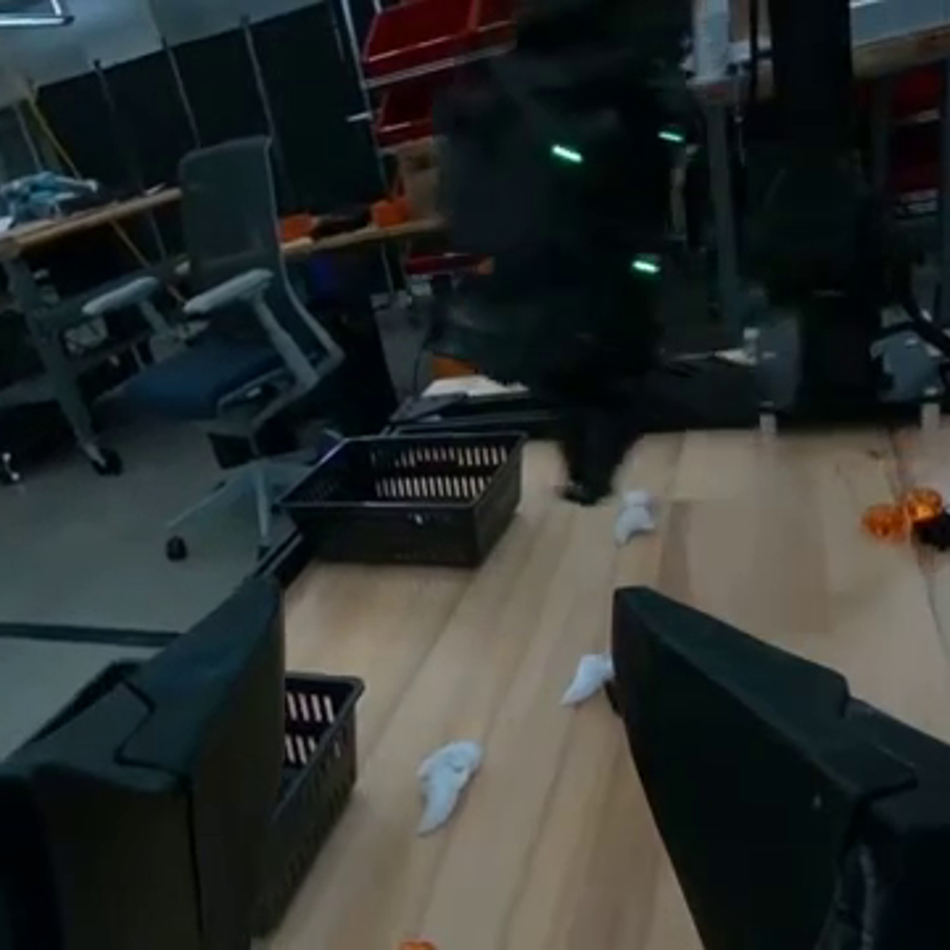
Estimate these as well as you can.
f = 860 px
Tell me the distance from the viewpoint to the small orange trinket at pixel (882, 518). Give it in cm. 49.6 cm
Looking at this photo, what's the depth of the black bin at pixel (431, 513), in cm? 54.9 cm
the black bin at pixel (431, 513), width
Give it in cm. 16.6 cm
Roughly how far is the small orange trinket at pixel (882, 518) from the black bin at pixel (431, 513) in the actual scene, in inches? 10.5 in
